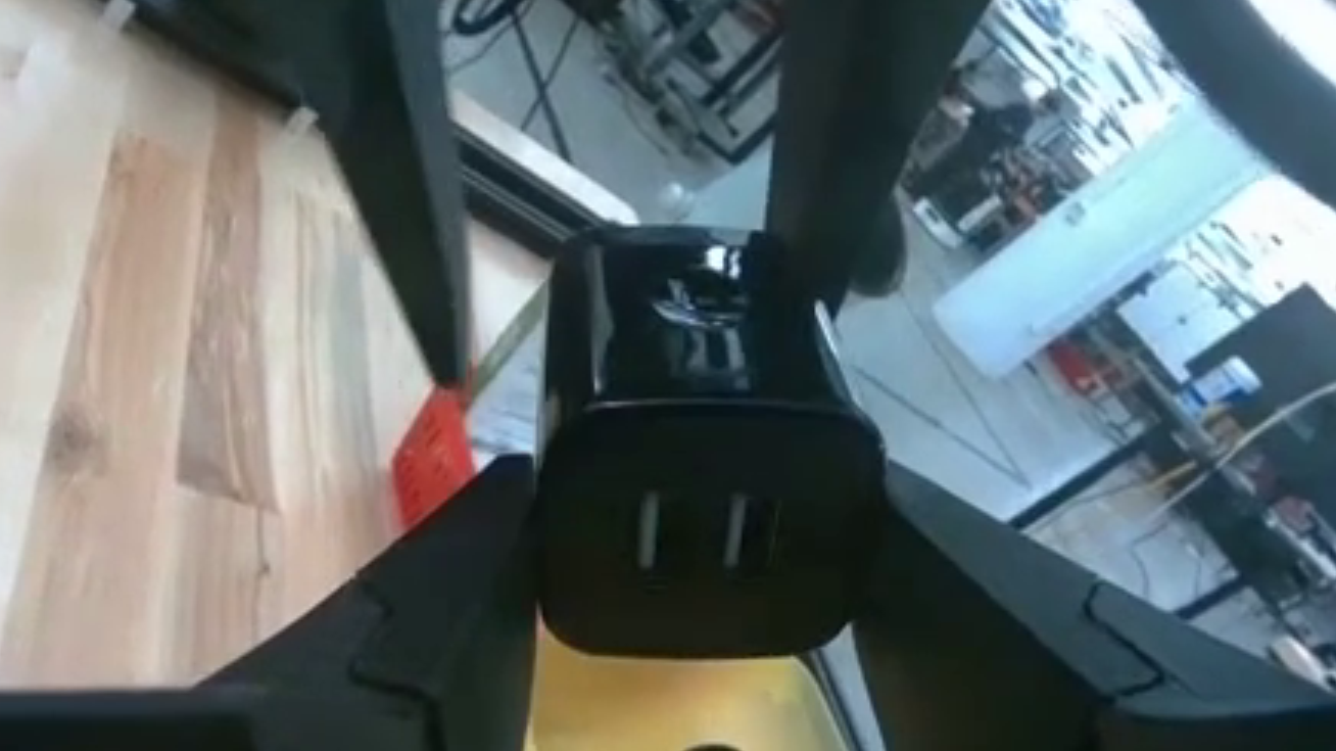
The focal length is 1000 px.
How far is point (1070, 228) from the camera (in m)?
3.897
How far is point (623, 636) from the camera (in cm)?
9.9
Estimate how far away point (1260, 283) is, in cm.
345.0
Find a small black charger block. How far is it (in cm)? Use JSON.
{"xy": [712, 458], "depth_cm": 9.1}
